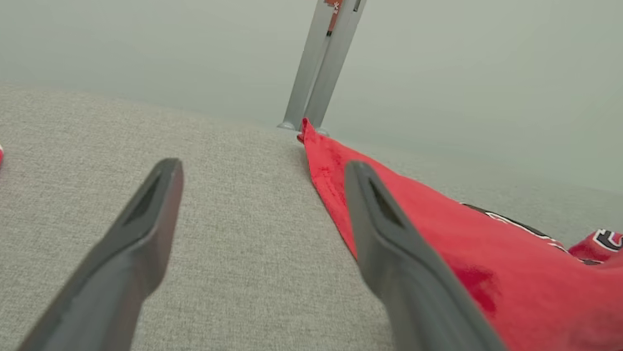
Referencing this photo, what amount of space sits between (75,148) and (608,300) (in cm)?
36.7

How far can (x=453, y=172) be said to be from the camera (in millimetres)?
492

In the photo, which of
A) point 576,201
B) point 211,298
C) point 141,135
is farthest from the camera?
point 576,201

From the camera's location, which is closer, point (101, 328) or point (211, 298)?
point (101, 328)

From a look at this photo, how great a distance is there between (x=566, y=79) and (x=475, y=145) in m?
0.204

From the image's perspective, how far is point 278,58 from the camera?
71.2cm

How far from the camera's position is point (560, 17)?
77.3 cm

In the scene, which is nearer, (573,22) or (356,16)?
(356,16)

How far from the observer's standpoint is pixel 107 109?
38.2cm

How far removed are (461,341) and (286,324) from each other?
0.183m

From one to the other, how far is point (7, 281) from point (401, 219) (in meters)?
0.217

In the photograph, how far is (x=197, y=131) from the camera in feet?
1.281

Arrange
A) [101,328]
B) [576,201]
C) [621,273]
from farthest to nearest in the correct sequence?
[576,201]
[621,273]
[101,328]

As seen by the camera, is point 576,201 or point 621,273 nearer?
point 621,273

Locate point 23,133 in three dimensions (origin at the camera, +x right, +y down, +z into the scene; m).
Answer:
(-0.237, -0.034, 0.303)

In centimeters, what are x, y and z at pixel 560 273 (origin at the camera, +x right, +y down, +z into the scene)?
(13.7, 5.4, 24.8)

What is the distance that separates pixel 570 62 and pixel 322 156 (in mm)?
687

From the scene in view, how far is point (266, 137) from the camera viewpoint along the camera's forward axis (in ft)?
1.406

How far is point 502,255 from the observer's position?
0.848 feet

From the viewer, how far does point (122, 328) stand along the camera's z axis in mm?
66

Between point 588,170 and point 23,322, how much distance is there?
110.9cm

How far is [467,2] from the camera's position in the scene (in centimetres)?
72.4

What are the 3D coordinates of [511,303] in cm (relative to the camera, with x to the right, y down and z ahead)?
(10.4, 6.6, 23.3)
